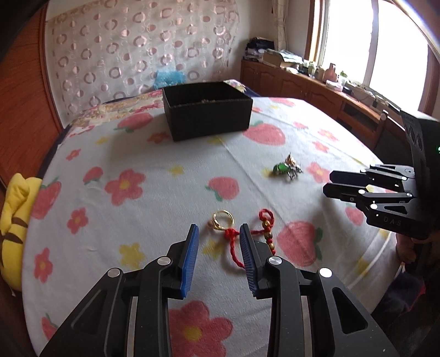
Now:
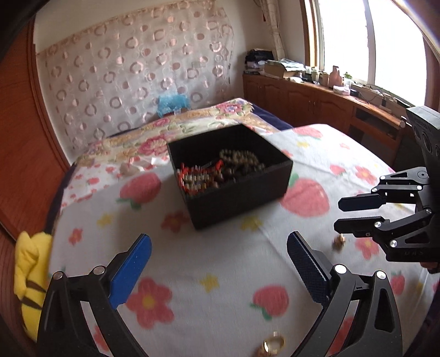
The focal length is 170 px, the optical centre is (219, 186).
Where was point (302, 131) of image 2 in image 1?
[277, 100]
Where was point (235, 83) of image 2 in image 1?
[233, 66]
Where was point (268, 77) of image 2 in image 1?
[265, 65]
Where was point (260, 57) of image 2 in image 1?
[261, 45]
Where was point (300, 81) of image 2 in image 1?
[296, 73]
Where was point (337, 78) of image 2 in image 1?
[332, 75]
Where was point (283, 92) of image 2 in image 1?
[278, 80]
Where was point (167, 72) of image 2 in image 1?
[168, 48]
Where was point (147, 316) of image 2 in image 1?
[120, 195]
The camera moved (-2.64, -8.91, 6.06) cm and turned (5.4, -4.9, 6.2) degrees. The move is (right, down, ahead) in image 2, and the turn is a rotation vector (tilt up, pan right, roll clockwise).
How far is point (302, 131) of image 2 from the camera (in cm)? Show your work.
Same point in image 1: (277, 100)
Lens distortion: too large to triangulate
Depth by eye ≈ 35.8 cm
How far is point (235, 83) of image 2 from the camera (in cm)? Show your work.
Same point in image 1: (233, 66)
Lens distortion: too large to triangulate
Depth by eye ≈ 192.6 cm
